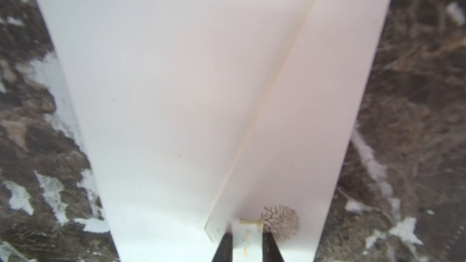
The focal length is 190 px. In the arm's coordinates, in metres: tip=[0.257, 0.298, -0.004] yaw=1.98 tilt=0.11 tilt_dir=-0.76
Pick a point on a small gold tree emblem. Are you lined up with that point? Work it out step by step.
Small gold tree emblem: pixel (281, 221)
Spot straight below the gripper: (244, 228)
Offset right in the picture ≈ 0.017 m
Offset up in the picture ≈ 0.008 m
Picture right, in the arm's axes = (cos(yaw), sin(yaw)) = (cos(1.98), sin(1.98)) = (-0.398, 0.917)
Picture up, in the arm's axes = (-sin(yaw), cos(yaw)) = (-0.917, -0.398)
Move = offset right × picture right + offset up × picture up = 0.017 × (-0.398, 0.917) + 0.008 × (-0.917, -0.398) = (-0.014, 0.012) m
Target = tip + move = (0.257, 0.298) + (-0.014, 0.012) = (0.243, 0.310) m
Distance to move = √((-0.014)² + 0.012²) = 0.018 m
Lined up (within 0.02 m)? 0.018 < 0.02, so yes
